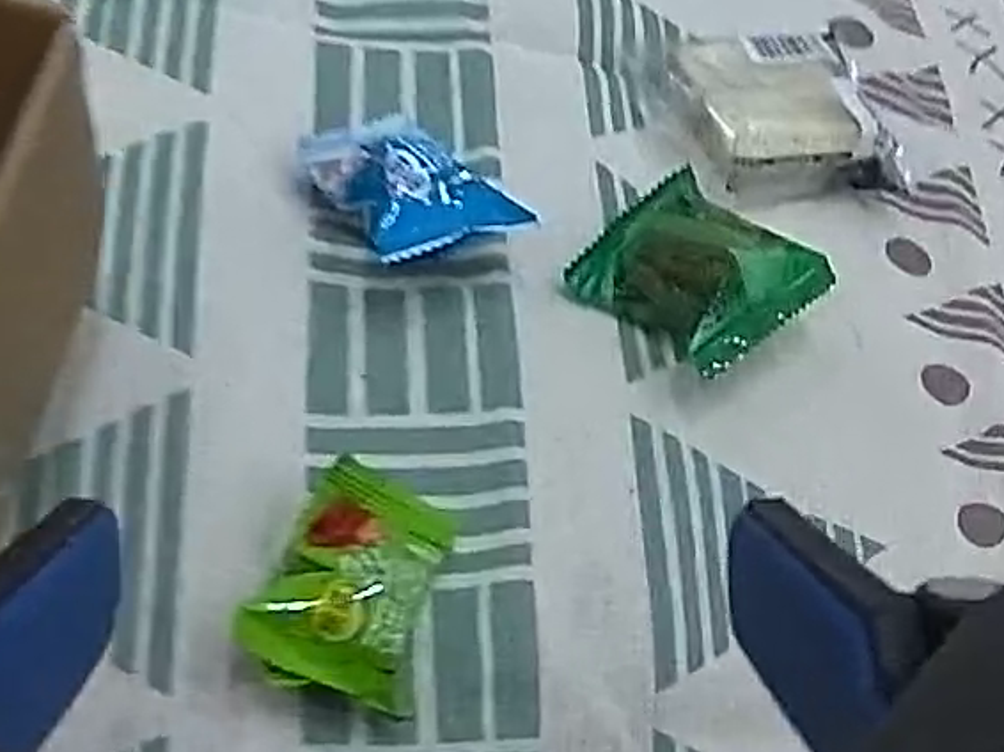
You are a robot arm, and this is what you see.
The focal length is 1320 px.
(1) Find the light green packet. Give the pixel, then the depth in m. If it isn't there, say "null".
Solution: [350, 587], 0.279 metres
(2) Locate a dark green packet and estimate the distance from the camera (m). If it isn't there, say "null".
Solution: [696, 272], 0.342 metres
(3) What distance separates the cardboard box from the camera? If it isn't there, say "null".
Solution: I'd estimate 0.223 metres.
(4) At which pixel can you see a blue packet, and how far away, in m? If it isn't there, say "null".
Solution: [407, 188], 0.334 metres
